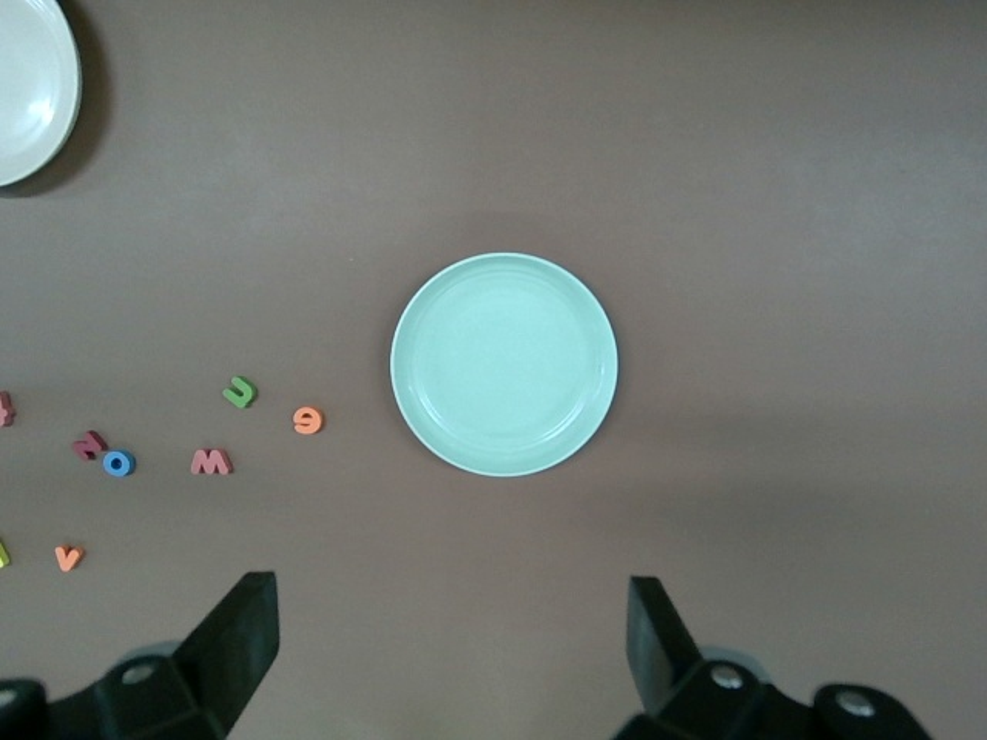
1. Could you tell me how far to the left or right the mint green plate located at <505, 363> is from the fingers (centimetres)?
2.1 cm to the right.
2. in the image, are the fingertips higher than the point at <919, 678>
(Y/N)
Y.
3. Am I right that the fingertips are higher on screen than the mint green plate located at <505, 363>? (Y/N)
N.
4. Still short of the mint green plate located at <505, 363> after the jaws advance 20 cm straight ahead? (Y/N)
Y.
